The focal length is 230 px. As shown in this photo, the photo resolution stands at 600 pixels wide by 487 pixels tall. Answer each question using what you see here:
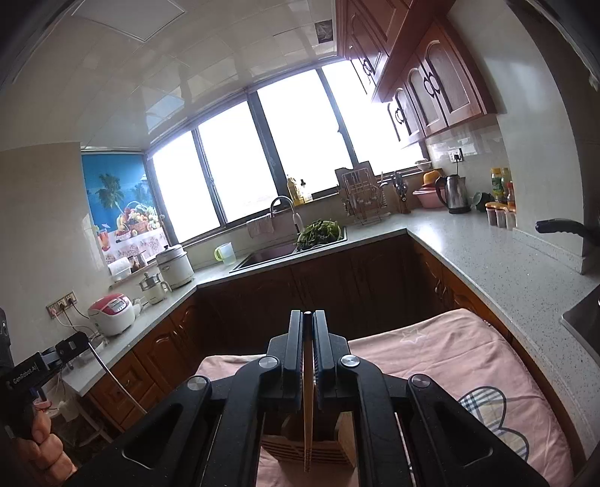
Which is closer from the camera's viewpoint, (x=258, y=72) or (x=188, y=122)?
(x=258, y=72)

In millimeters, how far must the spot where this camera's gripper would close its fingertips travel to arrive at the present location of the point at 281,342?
39

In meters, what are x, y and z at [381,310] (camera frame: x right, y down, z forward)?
(0.484, 0.335, 1.374)

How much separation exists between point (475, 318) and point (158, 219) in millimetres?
2679

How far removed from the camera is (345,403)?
6.3 cm

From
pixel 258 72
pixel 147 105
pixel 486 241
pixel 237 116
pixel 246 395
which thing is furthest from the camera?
pixel 237 116

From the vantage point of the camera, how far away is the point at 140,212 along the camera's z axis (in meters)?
1.854

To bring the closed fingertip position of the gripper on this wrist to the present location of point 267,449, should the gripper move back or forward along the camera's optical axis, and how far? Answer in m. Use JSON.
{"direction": "forward", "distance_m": 0.144}

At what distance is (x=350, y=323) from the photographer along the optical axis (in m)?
1.440

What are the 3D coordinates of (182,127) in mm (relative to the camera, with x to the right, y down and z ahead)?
(-1274, -1350, 1870)

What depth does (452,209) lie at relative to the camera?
3.760ft

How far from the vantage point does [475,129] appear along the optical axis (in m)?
0.860

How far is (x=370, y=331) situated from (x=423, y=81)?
1.508 meters

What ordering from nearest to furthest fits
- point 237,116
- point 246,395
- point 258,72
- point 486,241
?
point 246,395, point 486,241, point 258,72, point 237,116

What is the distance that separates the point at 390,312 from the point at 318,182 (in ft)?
4.008

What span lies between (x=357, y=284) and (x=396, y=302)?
11.09 inches

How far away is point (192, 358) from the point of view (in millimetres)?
1267

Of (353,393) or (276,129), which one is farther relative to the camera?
(276,129)

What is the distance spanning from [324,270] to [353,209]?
517 millimetres

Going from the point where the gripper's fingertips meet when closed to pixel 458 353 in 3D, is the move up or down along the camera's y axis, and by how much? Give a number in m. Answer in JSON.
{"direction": "down", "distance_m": 0.168}

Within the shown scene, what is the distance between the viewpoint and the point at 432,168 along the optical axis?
1.664 m

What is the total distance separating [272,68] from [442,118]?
1.529m

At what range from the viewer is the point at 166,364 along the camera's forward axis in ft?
3.448

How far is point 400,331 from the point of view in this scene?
1.752 ft

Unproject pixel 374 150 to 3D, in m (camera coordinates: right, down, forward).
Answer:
(0.597, -0.915, 1.776)

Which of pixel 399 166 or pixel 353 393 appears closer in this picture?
pixel 353 393

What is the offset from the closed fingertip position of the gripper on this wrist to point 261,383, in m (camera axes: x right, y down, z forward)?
(-0.015, 0.005, -0.062)
